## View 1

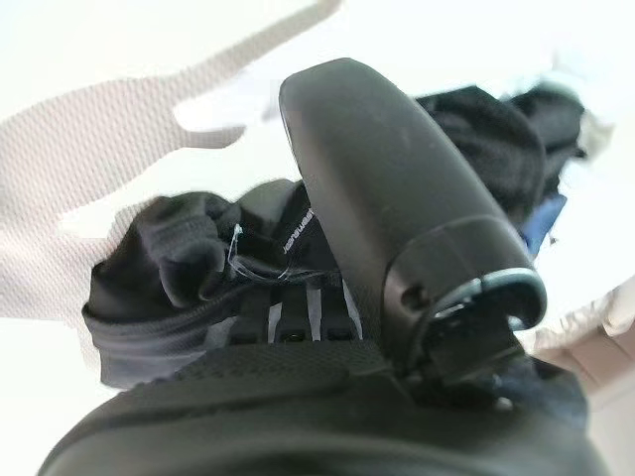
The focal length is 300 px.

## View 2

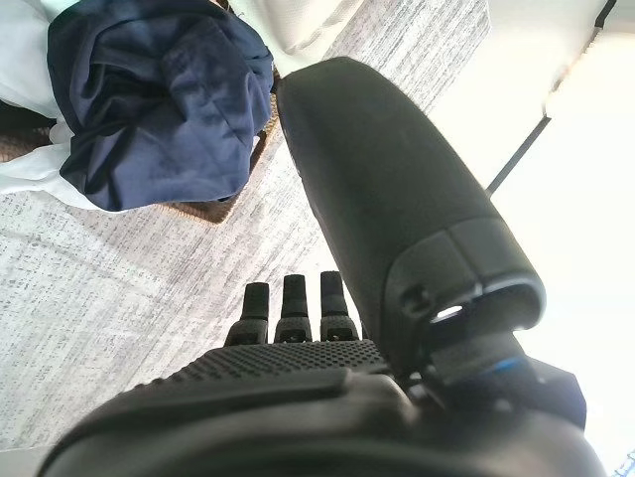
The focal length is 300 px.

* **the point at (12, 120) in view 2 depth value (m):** 0.439
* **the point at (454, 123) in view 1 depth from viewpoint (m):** 0.144
